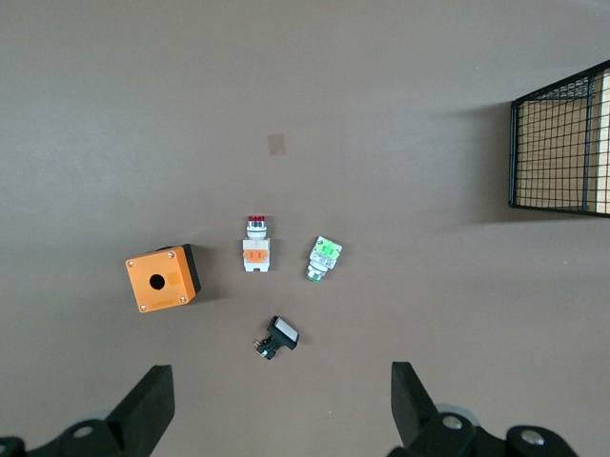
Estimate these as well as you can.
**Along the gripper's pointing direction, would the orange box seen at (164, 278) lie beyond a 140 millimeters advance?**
Yes

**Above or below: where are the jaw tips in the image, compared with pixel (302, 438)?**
Above

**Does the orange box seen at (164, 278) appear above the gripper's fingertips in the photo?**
Yes

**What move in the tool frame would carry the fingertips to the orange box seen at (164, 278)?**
18.8 centimeters to the left, 3.1 centimeters down and 34.0 centimeters forward

